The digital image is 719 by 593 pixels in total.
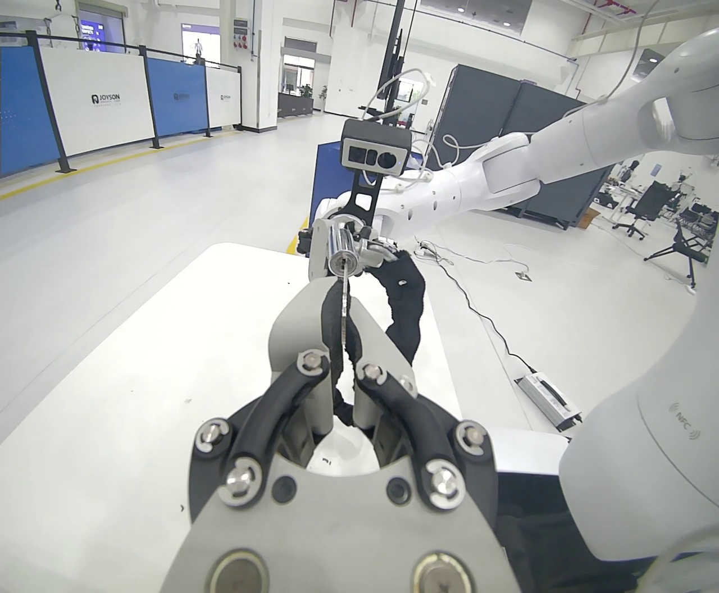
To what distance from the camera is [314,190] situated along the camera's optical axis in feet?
3.682

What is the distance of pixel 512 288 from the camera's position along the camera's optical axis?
2.254m

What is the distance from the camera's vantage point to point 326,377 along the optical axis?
0.086 m

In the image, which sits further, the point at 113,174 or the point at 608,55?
the point at 608,55

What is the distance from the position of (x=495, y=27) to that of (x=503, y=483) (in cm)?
729.8

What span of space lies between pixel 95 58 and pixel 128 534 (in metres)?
4.110

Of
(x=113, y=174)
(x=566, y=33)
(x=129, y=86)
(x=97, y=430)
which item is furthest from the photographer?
(x=566, y=33)

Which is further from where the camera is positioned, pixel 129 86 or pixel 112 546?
pixel 129 86

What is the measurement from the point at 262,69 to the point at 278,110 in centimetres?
126.5

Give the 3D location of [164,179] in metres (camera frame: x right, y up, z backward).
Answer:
(-1.834, 1.248, -2.668)

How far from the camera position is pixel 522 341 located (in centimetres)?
172.0

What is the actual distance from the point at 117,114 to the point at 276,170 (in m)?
1.869

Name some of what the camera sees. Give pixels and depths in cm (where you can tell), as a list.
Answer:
- key [344,300]
- keyhole [342,262]: 16.3 cm

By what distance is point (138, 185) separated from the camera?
8.059 feet

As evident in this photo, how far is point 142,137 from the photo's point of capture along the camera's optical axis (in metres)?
3.258

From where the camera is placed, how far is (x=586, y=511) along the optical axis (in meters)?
0.323

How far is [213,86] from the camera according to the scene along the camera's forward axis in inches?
163.23

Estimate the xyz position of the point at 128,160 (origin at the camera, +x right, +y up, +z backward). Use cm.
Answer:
(-248.9, 162.1, -294.7)
